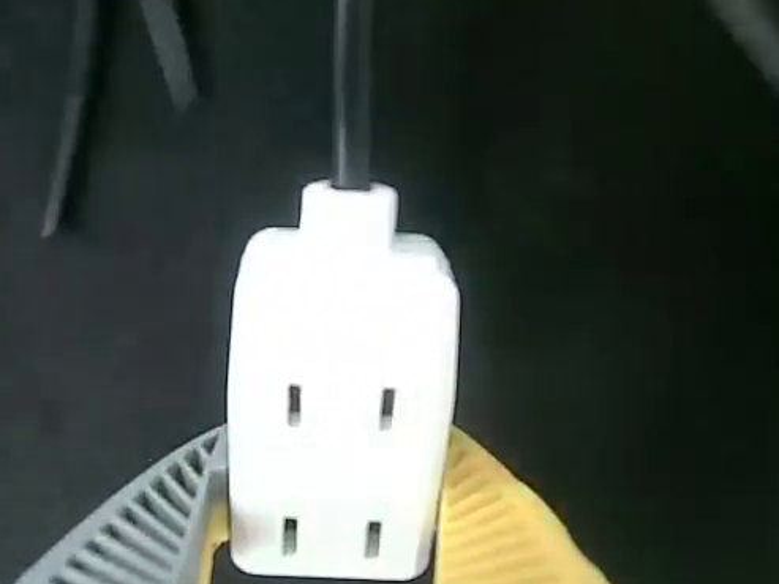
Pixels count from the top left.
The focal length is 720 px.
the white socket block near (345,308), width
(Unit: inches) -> 1.2 inches or so.
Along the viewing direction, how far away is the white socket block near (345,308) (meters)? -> Roughly 0.092 meters.
